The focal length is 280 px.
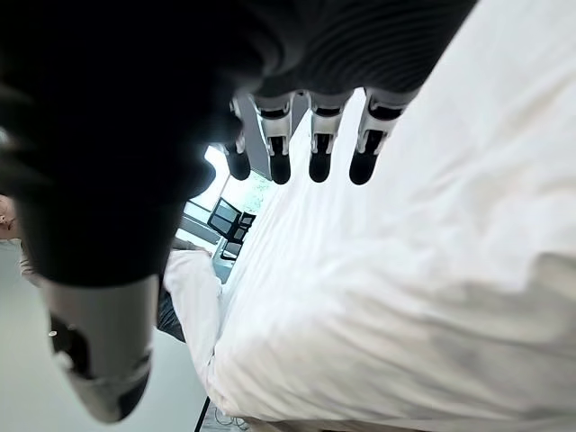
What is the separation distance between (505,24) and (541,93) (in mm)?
113

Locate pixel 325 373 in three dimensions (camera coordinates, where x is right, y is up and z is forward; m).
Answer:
(0.056, -0.160, 0.316)

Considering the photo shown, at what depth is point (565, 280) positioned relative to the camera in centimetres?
13.2

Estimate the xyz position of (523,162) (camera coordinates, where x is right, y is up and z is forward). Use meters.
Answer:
(0.150, 0.041, 0.171)

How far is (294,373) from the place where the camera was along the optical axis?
0.375 metres

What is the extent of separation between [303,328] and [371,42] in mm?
327

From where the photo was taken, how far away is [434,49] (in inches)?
3.08

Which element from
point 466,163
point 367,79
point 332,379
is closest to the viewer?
point 367,79

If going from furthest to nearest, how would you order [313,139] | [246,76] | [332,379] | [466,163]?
1. [332,379]
2. [466,163]
3. [313,139]
4. [246,76]

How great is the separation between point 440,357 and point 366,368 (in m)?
0.083

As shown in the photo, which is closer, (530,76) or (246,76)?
(246,76)

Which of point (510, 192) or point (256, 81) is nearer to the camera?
point (256, 81)

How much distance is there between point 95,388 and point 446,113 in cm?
32.0

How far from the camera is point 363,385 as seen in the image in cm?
26.8

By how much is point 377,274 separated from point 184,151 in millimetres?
229

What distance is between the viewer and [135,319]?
0.083 meters

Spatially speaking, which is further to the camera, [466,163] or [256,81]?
[466,163]

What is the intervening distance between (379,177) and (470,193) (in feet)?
0.471

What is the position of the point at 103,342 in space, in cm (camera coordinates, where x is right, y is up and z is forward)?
(-4.9, -3.2, 8.2)

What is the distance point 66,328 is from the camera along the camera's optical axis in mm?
79

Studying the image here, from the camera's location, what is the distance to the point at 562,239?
135mm

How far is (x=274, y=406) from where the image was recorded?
1.526ft

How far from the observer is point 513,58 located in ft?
0.707
